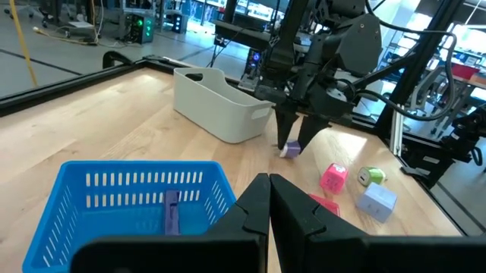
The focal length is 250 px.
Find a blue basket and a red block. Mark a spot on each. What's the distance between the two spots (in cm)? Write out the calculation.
Blue basket: pixel (105, 201), depth: about 25.6 cm
Red block: pixel (332, 179), depth: about 39.8 cm
Gap in the image plane: about 28.9 cm
Depth gap = 39.8 - 25.6 = 14.2 cm
Total distance = sqrt(gap in the image plane^2 + depth gap^2) = sqrt(28.9^2 + 14.2^2) = 32.2 cm
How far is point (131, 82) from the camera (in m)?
0.602
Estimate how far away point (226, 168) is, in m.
0.388
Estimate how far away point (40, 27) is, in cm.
360.8
